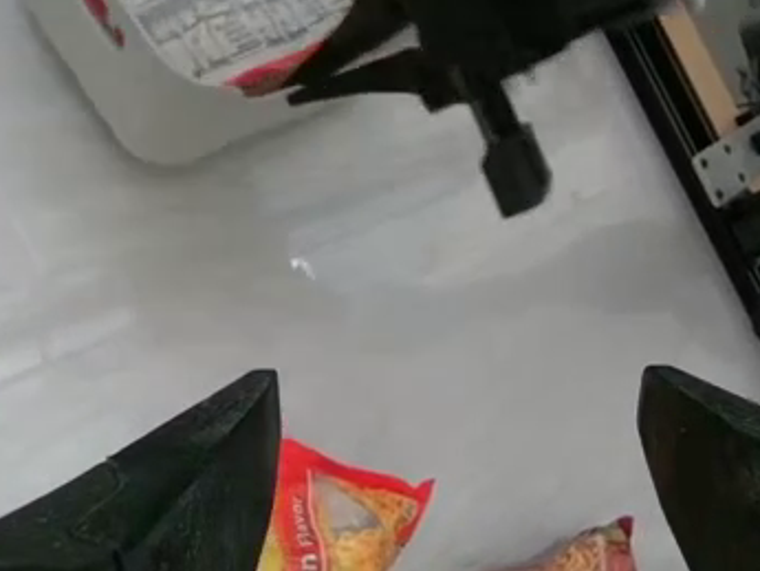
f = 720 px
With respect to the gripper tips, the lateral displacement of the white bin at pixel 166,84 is 10.6 cm to the left.
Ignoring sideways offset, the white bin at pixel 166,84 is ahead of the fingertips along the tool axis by 20.0 cm.
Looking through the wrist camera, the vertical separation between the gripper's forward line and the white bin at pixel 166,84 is 3.1 cm up.
